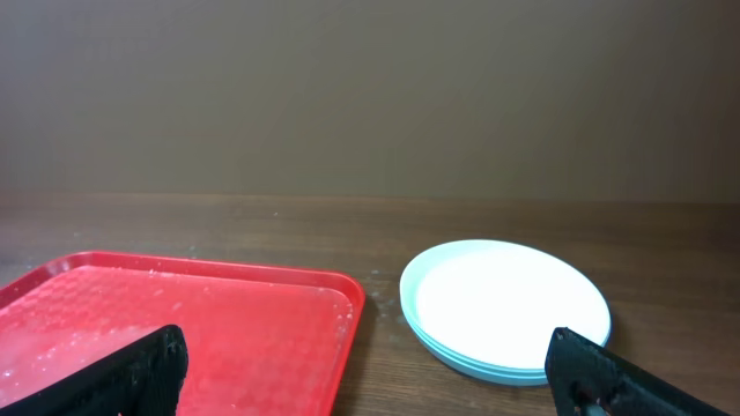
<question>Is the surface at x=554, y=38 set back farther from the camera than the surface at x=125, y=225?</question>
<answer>No</answer>
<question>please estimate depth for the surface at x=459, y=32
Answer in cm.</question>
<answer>51.4 cm</answer>
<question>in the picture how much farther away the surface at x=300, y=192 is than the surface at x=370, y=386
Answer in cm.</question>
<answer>35.8 cm</answer>
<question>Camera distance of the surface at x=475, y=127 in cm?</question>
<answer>56.8 cm</answer>
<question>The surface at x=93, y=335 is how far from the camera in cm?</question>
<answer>36.2 cm</answer>
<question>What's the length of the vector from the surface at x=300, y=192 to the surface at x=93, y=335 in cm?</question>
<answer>36.7 cm</answer>
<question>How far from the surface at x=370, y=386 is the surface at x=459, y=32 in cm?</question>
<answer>45.6 cm</answer>
